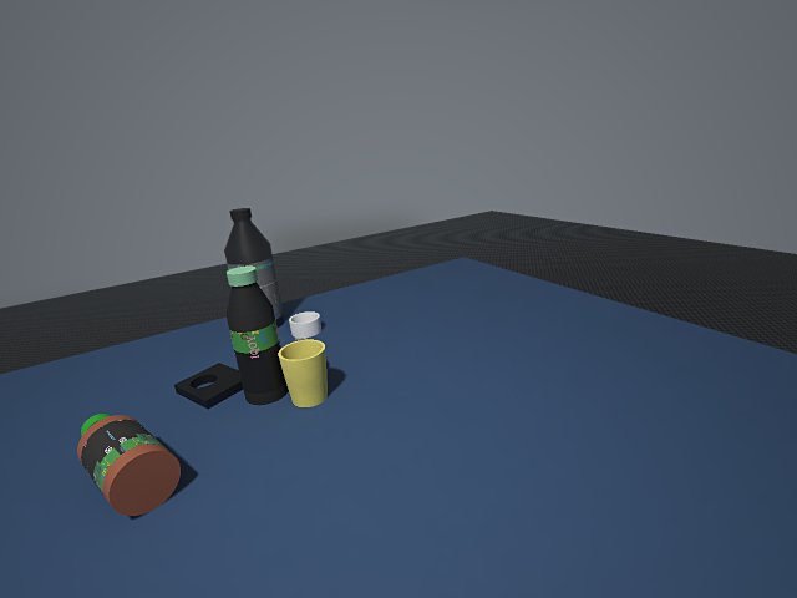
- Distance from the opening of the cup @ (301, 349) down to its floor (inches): 2
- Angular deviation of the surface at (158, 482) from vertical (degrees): 0
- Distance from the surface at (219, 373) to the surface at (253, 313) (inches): 5
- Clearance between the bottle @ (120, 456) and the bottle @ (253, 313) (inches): 4
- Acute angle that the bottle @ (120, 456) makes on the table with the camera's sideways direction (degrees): 41
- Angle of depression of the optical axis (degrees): 20
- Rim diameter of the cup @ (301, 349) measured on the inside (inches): 2
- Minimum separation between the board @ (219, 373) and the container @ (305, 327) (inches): 5
